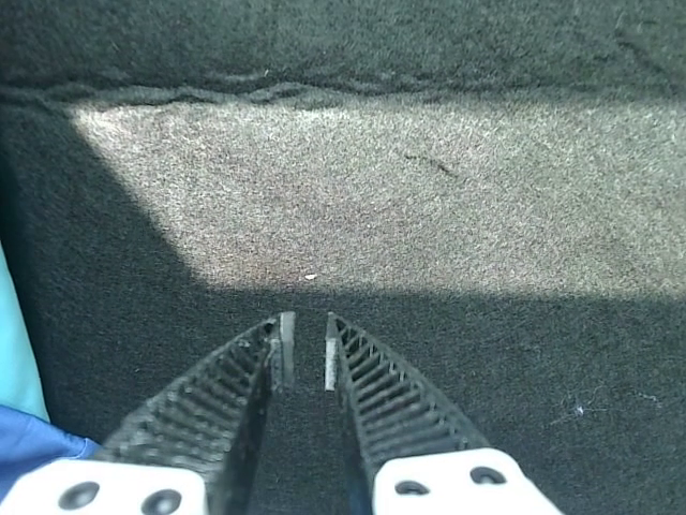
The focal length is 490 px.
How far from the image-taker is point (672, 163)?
0.642 feet

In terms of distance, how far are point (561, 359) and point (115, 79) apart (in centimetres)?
22.5

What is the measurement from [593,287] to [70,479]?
20.1 centimetres

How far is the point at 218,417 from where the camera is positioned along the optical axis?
0.299 ft

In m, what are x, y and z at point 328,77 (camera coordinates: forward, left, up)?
(0.199, 0.001, 0.071)

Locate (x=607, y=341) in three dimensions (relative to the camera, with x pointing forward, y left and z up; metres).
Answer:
(0.212, -0.119, -0.039)

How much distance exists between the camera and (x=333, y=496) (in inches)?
9.11

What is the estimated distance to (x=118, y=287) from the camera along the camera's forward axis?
220 millimetres

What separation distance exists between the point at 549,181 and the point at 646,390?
0.337 feet

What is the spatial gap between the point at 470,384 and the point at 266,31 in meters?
0.173

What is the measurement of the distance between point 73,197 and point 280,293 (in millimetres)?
100

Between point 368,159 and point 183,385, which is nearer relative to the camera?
point 183,385

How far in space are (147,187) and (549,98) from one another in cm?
17.0

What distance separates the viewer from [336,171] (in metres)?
0.206

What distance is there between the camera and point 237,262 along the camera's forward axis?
214 mm

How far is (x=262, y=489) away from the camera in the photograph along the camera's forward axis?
9.14 inches

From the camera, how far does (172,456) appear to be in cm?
8.1

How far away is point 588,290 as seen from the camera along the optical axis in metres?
0.207

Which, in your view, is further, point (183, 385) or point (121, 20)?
point (121, 20)

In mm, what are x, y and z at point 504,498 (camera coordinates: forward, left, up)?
(72, -26, -37)
